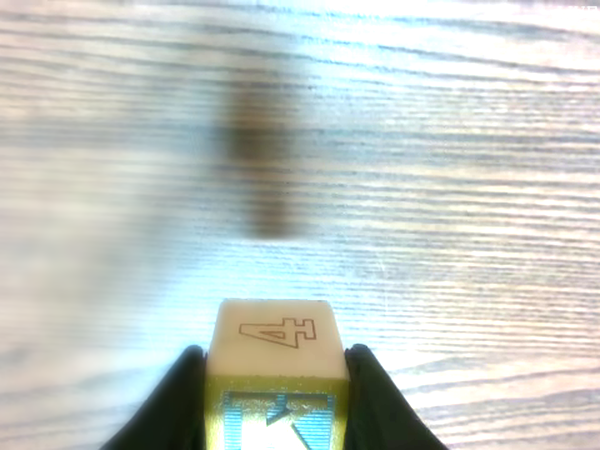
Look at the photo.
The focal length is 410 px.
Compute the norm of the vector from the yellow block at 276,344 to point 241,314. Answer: 0.6 in or so.
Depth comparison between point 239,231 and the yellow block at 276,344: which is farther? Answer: Point 239,231 is farther.
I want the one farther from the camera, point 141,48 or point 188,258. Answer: Farther: point 188,258
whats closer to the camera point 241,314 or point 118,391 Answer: It looks like point 241,314 is nearer.
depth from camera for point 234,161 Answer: 5.5 in.
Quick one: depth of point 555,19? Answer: Roughly 5.3 in from the viewpoint.
